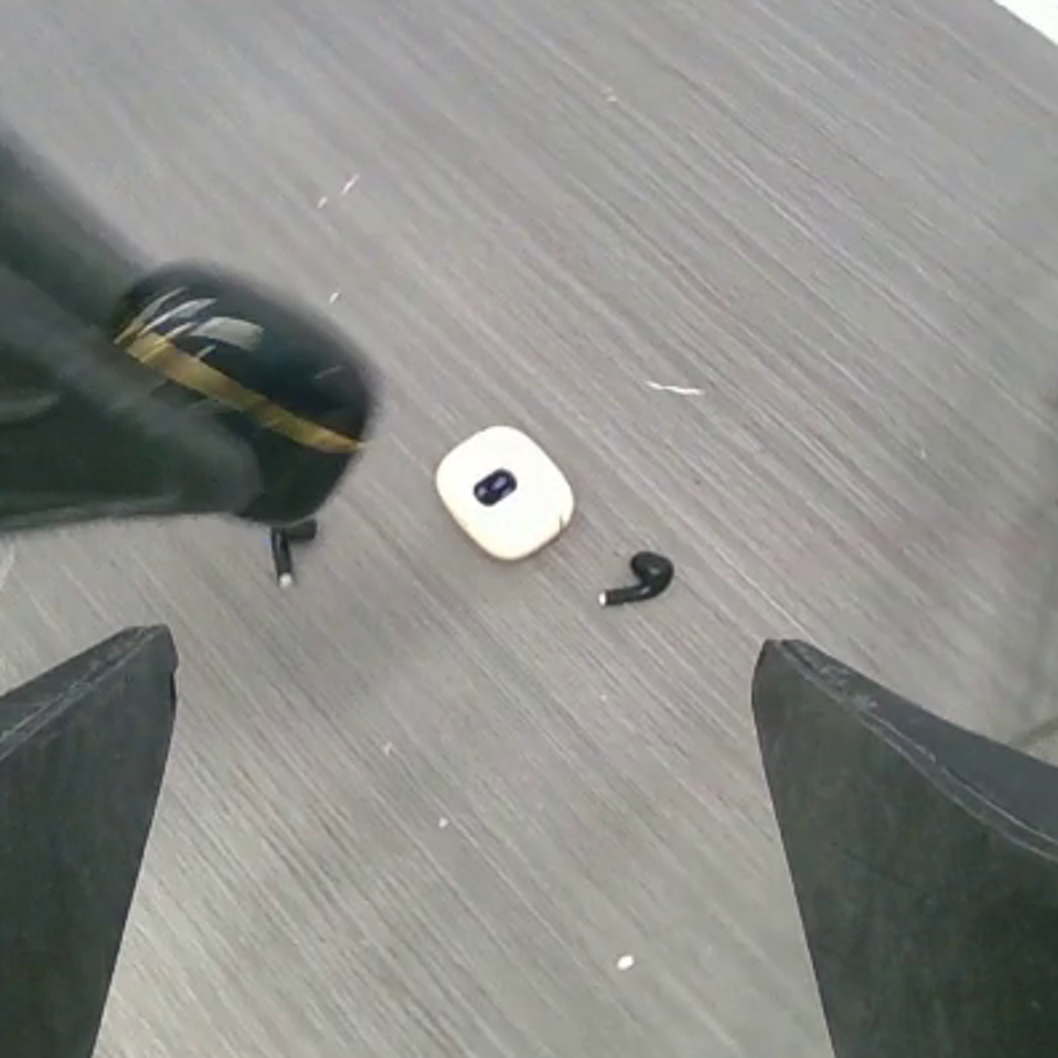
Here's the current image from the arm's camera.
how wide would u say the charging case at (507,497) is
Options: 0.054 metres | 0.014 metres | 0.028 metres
0.054 metres
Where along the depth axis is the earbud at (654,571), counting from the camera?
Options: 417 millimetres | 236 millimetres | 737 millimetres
417 millimetres
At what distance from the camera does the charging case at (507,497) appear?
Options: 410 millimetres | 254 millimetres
410 millimetres
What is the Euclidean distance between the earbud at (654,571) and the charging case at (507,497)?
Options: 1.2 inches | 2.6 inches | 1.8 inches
2.6 inches
